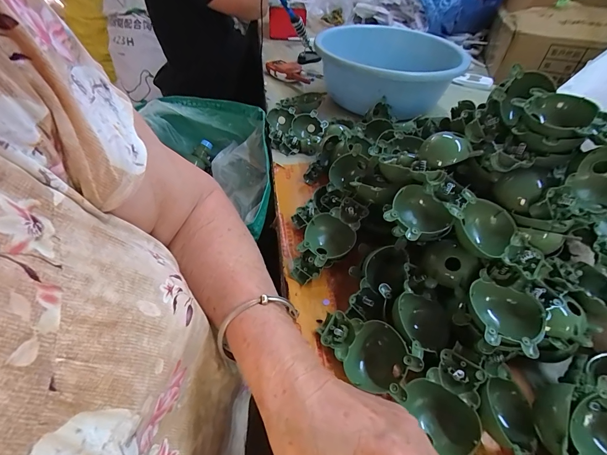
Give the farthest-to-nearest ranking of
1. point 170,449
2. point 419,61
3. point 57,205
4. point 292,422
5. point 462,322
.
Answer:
point 419,61 → point 462,322 → point 170,449 → point 292,422 → point 57,205

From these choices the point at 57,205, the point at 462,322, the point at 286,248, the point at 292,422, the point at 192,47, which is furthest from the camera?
the point at 192,47

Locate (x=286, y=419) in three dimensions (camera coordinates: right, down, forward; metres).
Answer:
(-0.009, 0.108, 0.174)

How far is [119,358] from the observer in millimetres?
157

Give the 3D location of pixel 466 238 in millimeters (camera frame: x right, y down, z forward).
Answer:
(153, 11, 292)

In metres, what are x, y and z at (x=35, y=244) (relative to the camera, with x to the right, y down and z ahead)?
(-0.116, 0.008, 0.135)

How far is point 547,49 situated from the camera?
74.3 cm

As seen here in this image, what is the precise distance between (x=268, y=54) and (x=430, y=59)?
1.670 feet

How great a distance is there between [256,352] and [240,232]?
0.118 m

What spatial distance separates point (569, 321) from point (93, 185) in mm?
396

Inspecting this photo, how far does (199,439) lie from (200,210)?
18.6 centimetres

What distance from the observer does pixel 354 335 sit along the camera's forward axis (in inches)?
12.08

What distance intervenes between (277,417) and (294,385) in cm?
1.9

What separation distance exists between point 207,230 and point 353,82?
1.648ft

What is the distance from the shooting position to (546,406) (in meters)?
0.255

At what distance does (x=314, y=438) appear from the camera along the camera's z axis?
163mm

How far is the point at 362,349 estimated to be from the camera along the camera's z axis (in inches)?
11.67

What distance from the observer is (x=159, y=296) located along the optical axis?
190 mm

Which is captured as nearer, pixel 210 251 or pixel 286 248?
pixel 210 251

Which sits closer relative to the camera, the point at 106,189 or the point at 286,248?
the point at 106,189

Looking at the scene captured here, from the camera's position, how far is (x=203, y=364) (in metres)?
0.244

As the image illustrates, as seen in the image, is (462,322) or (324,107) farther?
(324,107)

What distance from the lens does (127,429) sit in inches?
6.39
